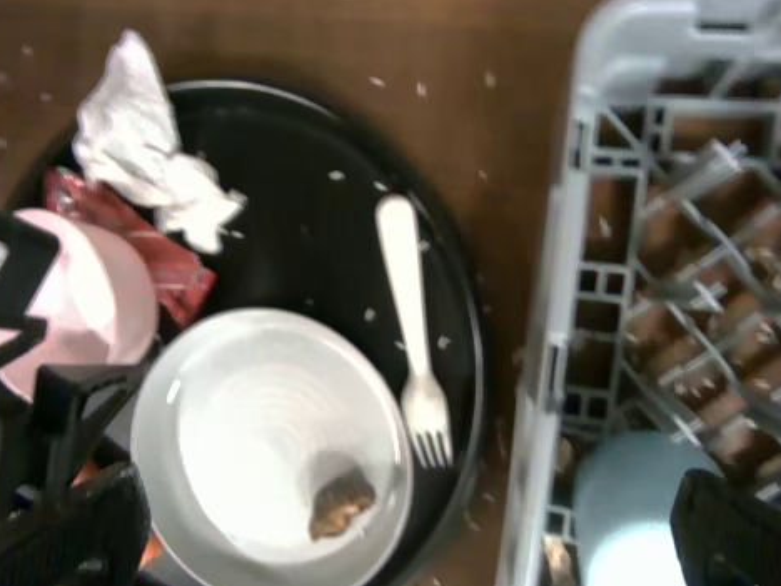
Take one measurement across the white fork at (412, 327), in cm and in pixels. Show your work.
True size ≈ 16.0 cm
Edge pixels: (394, 195), (432, 466)
Size in pixels = √((432 − 394)² + (466 − 195)²) = 274 px
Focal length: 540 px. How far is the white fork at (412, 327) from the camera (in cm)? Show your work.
Depth = focal length × true size / size in pixels = 540 × 16.0 / 274 = 31.5 cm
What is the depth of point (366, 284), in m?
0.329
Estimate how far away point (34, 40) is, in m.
0.385
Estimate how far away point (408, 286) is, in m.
0.316
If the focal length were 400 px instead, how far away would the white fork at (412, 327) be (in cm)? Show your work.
Depth = focal length × true size / size in pixels = 400 × 16.0 / 274 = 23.4 cm
